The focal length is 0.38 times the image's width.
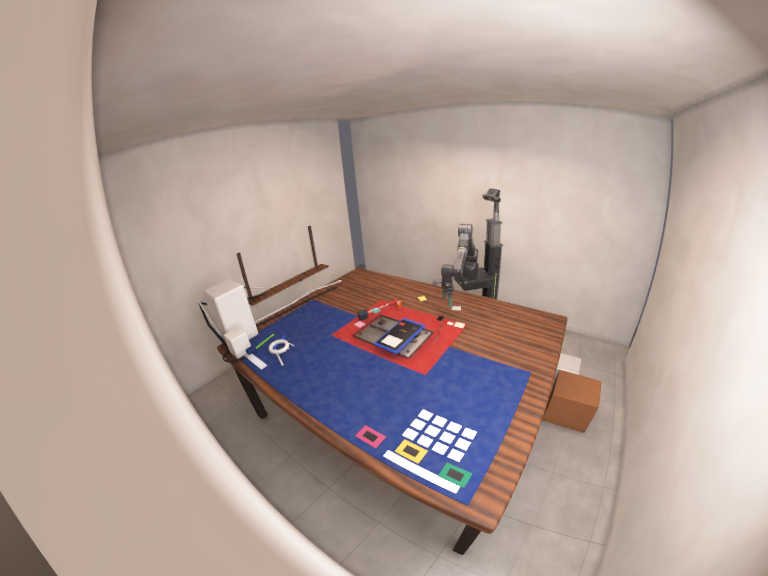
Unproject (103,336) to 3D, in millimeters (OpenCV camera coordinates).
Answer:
(-68, 12, 46)

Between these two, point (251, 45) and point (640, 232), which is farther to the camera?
point (640, 232)

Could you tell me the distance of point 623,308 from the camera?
220.7cm

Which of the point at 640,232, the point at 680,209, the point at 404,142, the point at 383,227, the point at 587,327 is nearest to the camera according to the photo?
the point at 680,209

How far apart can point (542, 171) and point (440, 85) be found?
1.261 meters

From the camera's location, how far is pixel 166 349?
6.697ft

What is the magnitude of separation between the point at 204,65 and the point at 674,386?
267.6cm

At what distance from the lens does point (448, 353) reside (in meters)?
1.529

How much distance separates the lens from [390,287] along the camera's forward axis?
232.7 cm

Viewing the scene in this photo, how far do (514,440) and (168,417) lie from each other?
4.023 ft

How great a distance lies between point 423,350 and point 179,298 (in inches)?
81.78

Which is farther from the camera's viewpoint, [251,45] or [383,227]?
[383,227]

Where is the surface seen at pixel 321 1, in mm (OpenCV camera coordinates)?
(-174, -797, 514)

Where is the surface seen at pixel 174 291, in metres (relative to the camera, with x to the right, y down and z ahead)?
(-1.795, 0.030, 2.045)

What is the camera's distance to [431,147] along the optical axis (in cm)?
283.8

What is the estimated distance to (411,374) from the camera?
4.634ft

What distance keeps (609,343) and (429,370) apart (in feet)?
7.693

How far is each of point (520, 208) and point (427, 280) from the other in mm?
1492

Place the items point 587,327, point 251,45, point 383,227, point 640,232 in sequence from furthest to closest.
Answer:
point 383,227 > point 587,327 > point 640,232 > point 251,45

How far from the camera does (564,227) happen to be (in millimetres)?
2345

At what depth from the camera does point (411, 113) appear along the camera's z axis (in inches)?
109.53

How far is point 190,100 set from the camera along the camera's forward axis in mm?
1074
